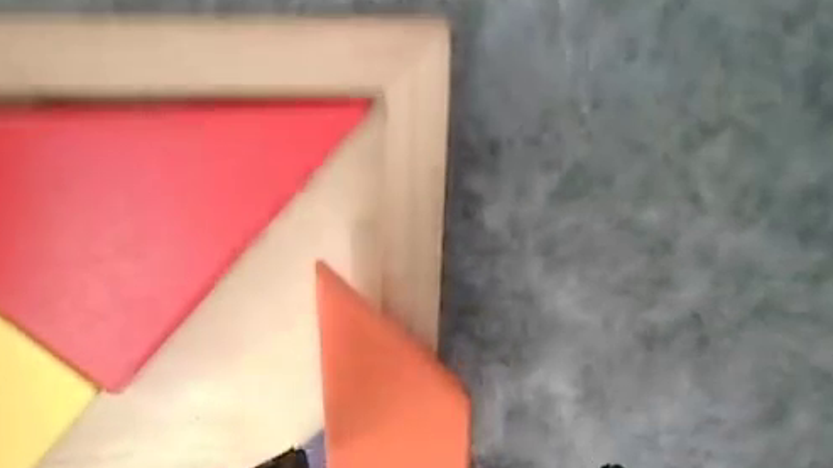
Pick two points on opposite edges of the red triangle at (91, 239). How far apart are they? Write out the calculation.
Actual span ≈ 4.9 cm
Edges: (87, 108), (96, 381)
Apparent span = √((96 − 87)² + (381 − 108)²) = 273 px
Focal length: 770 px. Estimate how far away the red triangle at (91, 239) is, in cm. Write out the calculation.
Depth = focal length × actual span ÷ apparent span = 770 × 4.9 ÷ 273 = 13.8 cm
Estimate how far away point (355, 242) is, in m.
0.140
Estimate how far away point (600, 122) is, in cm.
13.2
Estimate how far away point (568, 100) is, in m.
0.131
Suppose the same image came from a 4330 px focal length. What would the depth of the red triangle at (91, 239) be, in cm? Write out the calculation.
Depth = focal length × actual span ÷ apparent span = 4330 × 4.9 ÷ 273 = 77.7 cm
